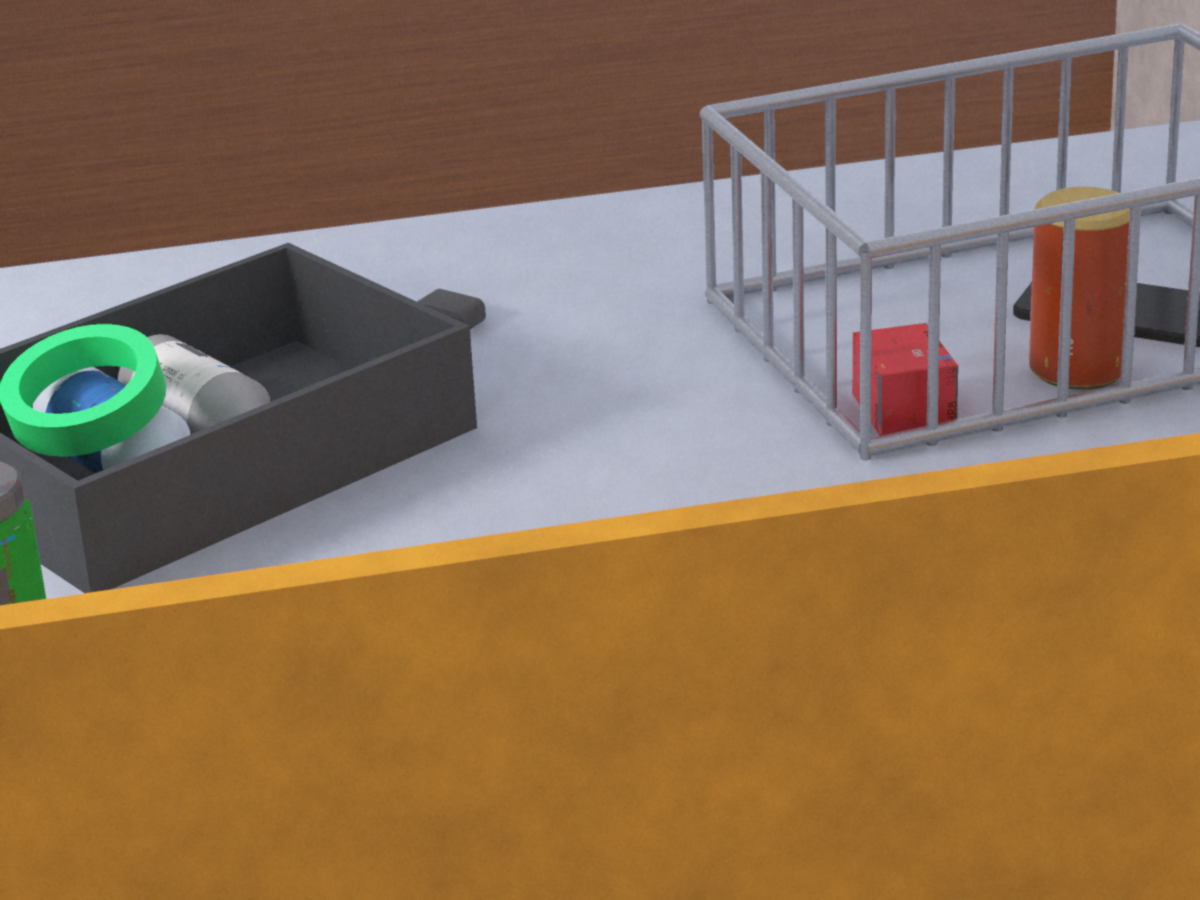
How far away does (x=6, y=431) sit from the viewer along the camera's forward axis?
1.737m

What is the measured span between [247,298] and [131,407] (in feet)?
0.731

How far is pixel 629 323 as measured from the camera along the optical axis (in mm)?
1887

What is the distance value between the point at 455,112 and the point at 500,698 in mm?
3135

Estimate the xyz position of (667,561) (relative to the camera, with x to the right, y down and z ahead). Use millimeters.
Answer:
(30, 50, 1189)

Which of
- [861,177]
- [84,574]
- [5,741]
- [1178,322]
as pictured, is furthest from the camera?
[861,177]

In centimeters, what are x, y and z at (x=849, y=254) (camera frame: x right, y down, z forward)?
(18.6, -14.6, 197.6)

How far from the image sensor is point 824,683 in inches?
48.72

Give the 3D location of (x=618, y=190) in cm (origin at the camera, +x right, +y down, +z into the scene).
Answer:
(2.8, -38.7, 394.5)

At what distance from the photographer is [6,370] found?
1.721 metres

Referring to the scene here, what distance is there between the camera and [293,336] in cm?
187.6

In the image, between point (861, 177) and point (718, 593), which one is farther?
point (861, 177)

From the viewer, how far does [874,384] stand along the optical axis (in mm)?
1714

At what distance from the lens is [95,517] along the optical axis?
1.564 m

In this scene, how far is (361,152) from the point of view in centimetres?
412.7

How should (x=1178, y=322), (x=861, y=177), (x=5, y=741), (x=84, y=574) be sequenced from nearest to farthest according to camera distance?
(x=5, y=741) < (x=84, y=574) < (x=1178, y=322) < (x=861, y=177)

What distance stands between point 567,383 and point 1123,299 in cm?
37.6

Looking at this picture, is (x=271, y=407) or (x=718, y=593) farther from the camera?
(x=271, y=407)

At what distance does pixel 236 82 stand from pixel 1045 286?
2885mm

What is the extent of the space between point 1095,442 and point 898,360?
13.6 cm

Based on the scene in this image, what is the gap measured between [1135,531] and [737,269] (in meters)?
0.648

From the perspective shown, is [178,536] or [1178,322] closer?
[178,536]

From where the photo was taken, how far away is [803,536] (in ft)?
3.930
